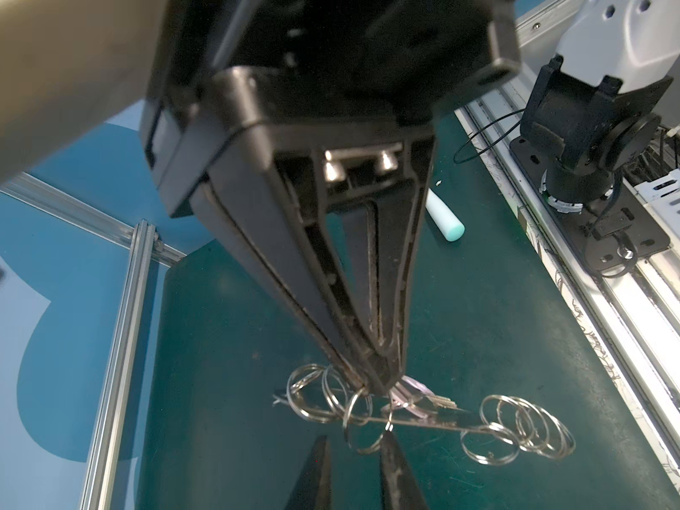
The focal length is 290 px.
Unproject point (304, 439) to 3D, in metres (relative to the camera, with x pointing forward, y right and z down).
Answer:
(0.366, -0.046, 0.231)

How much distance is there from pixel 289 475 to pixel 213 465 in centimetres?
14.4

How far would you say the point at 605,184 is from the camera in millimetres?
288

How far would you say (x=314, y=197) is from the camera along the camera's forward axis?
6.7 centimetres

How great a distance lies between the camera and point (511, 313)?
0.312 metres

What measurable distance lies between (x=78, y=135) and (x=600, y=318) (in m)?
0.391

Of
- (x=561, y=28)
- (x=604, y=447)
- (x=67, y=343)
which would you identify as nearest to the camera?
(x=604, y=447)

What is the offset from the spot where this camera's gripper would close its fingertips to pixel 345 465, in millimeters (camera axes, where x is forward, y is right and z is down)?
(238, 4, 179)

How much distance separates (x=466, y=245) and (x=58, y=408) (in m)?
0.650

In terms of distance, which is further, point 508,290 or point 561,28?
point 561,28

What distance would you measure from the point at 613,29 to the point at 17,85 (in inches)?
11.85

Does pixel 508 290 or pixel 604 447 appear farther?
pixel 508 290

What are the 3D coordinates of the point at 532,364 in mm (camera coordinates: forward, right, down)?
(282, 202, 108)

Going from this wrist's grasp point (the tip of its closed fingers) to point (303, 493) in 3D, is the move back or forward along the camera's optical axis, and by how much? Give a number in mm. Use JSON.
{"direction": "back", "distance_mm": 25}

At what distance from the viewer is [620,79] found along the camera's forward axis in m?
0.206

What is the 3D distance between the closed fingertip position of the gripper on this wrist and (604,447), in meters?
0.290

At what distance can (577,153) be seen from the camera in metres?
0.244

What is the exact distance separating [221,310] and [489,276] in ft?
1.533

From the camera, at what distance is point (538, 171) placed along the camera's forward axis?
0.358m

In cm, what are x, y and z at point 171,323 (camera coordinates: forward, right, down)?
(61.4, -35.7, 13.9)

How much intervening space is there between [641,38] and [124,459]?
2.548ft

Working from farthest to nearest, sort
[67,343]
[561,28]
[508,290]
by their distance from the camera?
[67,343] > [561,28] > [508,290]

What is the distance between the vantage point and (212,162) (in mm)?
68

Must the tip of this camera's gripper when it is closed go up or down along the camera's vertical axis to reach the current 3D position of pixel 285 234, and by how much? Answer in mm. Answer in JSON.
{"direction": "up", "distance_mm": 64}

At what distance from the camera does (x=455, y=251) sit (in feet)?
1.229

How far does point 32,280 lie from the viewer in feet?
1.607

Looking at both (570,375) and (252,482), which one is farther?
(252,482)
